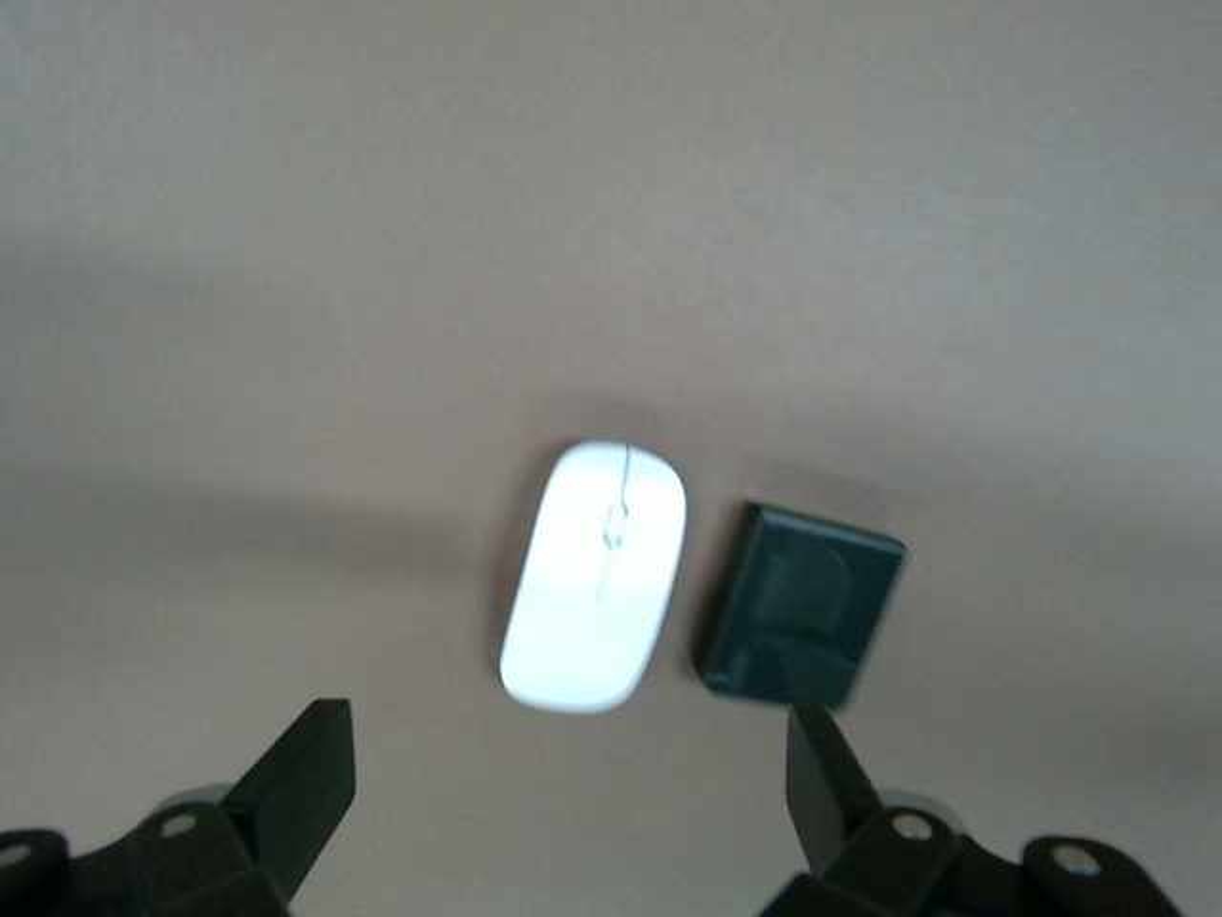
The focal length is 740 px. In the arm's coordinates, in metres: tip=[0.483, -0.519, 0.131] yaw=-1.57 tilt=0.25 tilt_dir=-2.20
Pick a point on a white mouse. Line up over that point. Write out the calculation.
White mouse: pixel (592, 600)
Spot straight below the gripper: (526, 564)
Offset right in the image: about 0.024 m
Offset up in the image: about -0.016 m
Image right, in the arm's axes = (cos(yaw), sin(yaw)) = (cos(-1.57), sin(-1.57)) = (0.001, -1.000)
Image up, in the arm's axes = (-sin(yaw), cos(yaw)) = (1.000, 0.001)
Move = offset right * image right + offset up * image up = 0.024 * (0.001, -1.000) + (-0.016) * (1.000, 0.001) = (-0.016, -0.024) m
Target = tip + move = (0.483, -0.519) + (-0.016, -0.024) = (0.467, -0.543) m
Length of the move = sqrt((-0.016)^2 + (-0.024)^2) = 0.029 m
Lined up already (within 0.02 m)? 0.029 >= 0.02, so no
